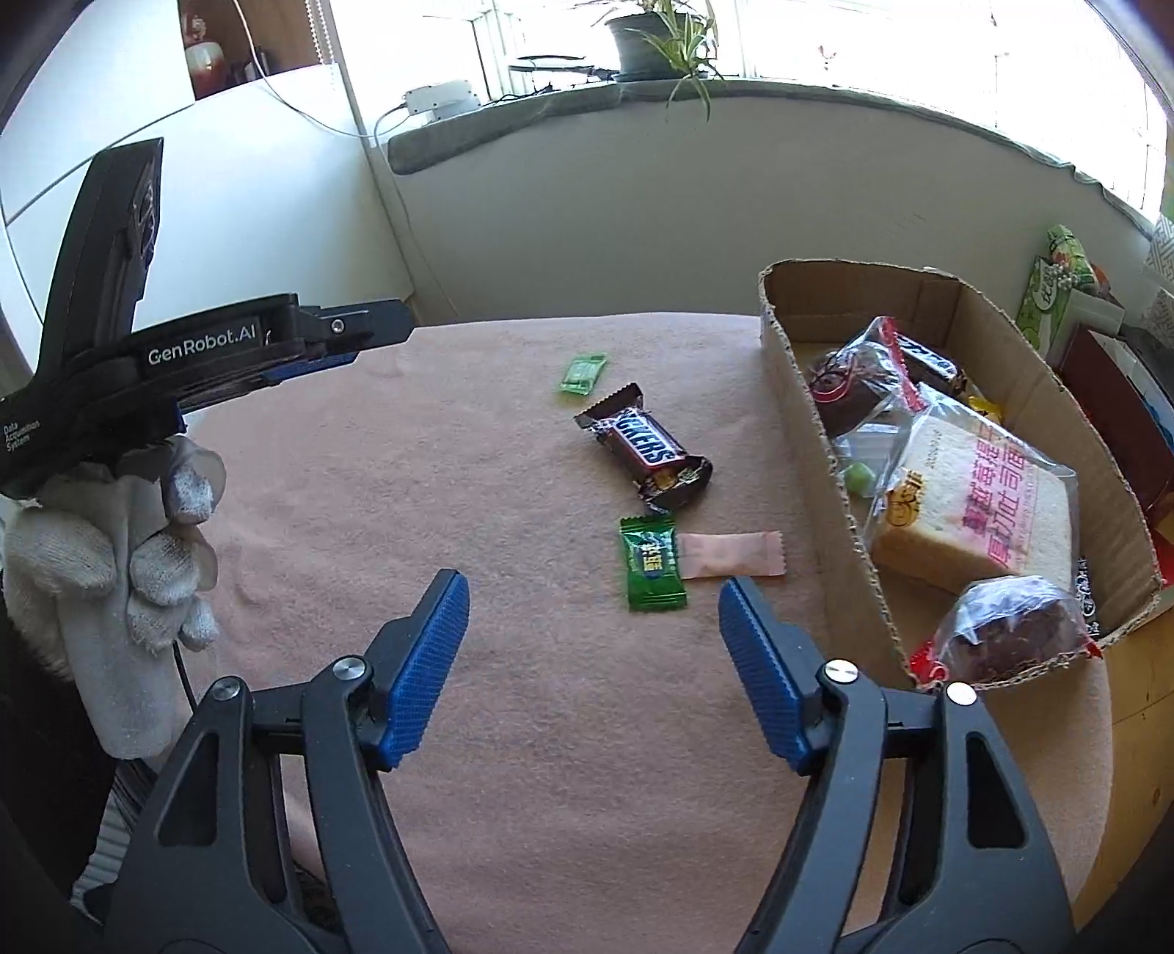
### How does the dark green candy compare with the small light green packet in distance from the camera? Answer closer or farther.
closer

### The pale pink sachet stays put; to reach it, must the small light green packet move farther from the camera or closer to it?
closer

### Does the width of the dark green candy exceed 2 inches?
nope

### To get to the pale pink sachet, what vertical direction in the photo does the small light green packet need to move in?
down

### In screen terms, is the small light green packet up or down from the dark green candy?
up

